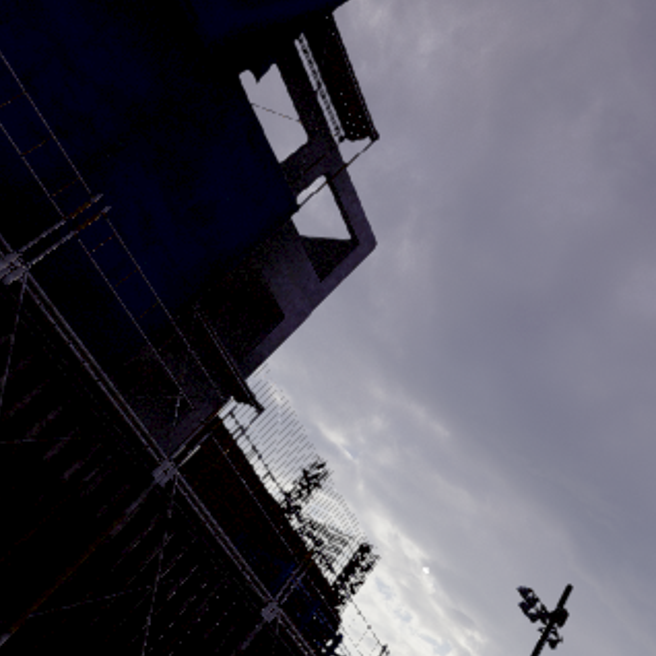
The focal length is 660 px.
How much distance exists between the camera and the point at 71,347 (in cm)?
907

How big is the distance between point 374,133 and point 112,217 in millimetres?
9020

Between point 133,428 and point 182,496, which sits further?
point 182,496

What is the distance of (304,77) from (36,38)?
895 cm

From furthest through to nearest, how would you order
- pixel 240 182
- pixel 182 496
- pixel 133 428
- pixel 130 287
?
pixel 240 182 → pixel 130 287 → pixel 182 496 → pixel 133 428

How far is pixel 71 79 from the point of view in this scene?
43.1ft

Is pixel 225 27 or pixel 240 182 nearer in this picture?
pixel 225 27

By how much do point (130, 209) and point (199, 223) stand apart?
6.01ft

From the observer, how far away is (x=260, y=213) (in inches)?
674

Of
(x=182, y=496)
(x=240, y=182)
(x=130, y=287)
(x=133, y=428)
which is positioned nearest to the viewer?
(x=133, y=428)

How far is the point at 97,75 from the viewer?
13503 millimetres

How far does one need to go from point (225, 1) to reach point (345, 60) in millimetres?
4699

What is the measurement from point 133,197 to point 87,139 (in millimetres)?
1547

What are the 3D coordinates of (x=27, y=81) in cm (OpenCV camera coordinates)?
(-589, -487, 1258)

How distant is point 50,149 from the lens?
1309 cm

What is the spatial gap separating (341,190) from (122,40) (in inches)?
366

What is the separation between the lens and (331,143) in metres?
20.9

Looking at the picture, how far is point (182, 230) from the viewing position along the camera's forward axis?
15.6 metres

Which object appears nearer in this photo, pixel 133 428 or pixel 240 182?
pixel 133 428

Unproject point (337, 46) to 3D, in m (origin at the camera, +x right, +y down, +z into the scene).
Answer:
(0.24, -8.21, 18.64)

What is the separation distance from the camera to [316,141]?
805 inches

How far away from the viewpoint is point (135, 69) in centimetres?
1404

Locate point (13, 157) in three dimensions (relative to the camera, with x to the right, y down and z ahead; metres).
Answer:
(-6.16, -3.38, 12.63)
